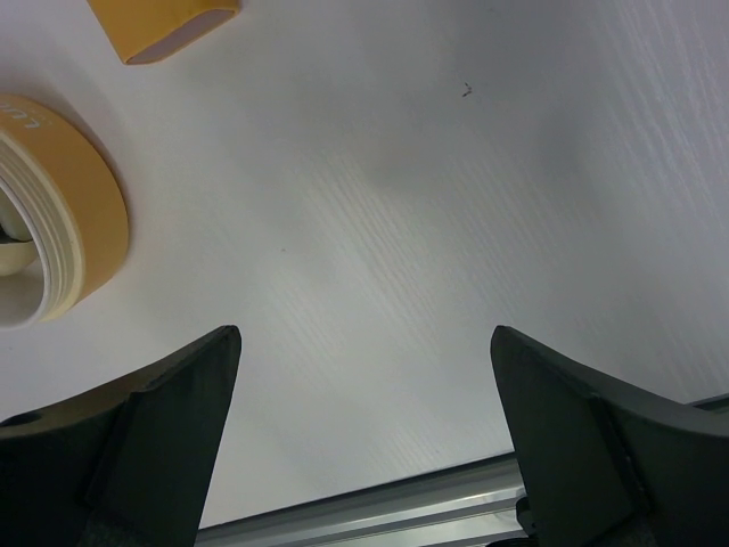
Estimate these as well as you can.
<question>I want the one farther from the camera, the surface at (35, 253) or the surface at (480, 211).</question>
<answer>The surface at (35, 253) is further.</answer>
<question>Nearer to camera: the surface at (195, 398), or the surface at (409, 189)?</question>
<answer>Going with the surface at (195, 398).</answer>
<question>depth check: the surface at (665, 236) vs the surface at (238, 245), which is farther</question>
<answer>The surface at (238, 245).</answer>
